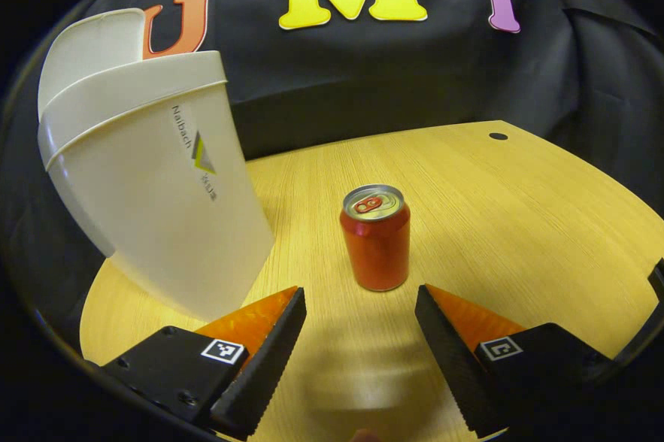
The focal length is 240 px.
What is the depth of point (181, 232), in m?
0.156
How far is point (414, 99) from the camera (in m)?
0.559
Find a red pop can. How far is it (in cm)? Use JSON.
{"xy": [374, 218], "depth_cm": 18.3}
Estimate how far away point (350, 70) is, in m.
0.473
